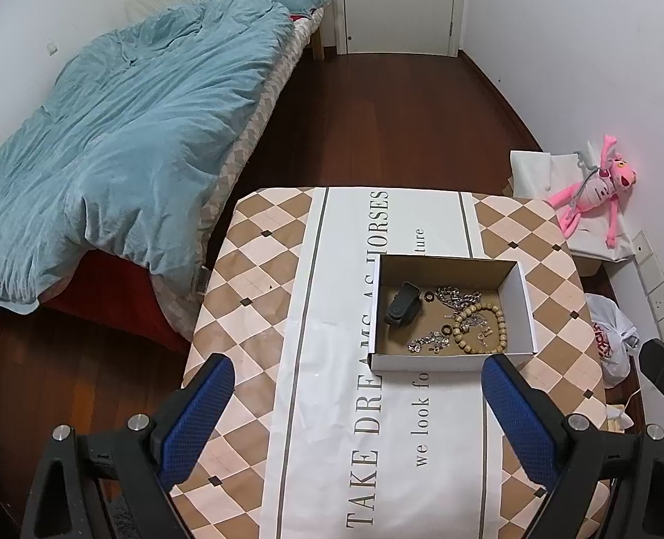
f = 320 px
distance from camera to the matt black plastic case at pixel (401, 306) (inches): 13.4
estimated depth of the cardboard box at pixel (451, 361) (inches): 11.9
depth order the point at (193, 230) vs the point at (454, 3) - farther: point at (454, 3)
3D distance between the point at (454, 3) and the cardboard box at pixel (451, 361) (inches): 97.3
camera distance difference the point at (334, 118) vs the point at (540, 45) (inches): 22.7
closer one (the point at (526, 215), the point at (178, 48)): point at (526, 215)
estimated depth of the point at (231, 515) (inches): 10.6
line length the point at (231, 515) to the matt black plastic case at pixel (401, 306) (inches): 12.7
